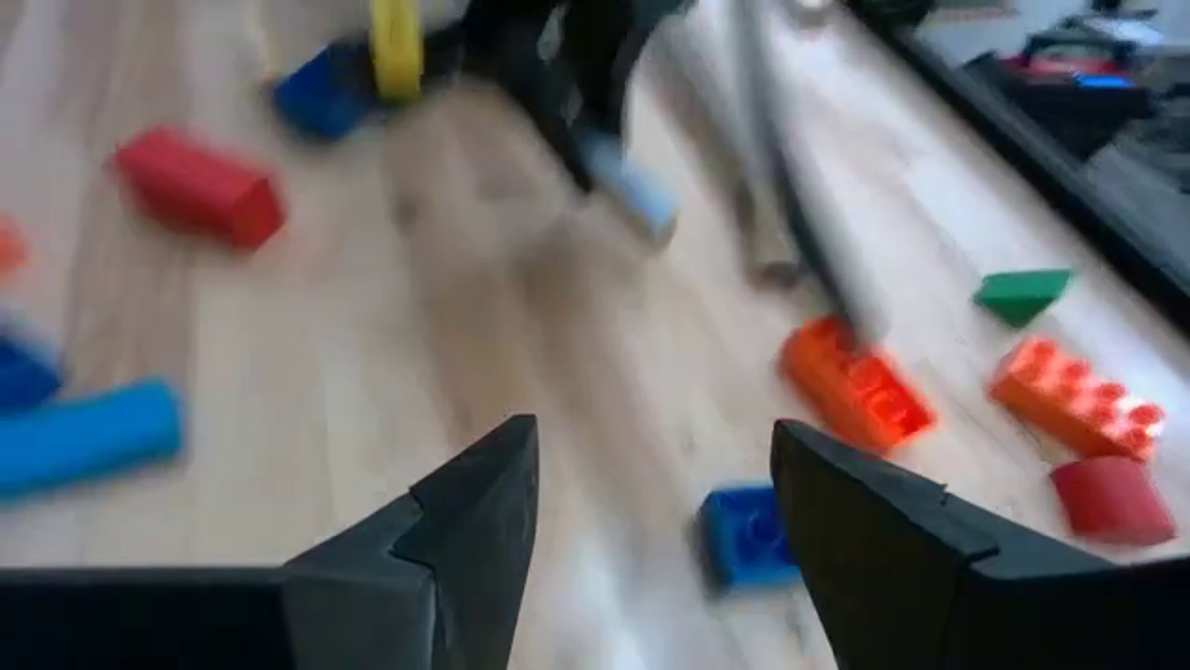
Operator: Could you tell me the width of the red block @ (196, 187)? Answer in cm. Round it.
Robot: It's about 4cm across.
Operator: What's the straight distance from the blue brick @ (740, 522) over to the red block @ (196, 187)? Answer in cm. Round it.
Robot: Somewhere around 26cm.
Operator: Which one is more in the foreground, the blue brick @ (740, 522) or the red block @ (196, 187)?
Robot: The blue brick is nearer the lens.
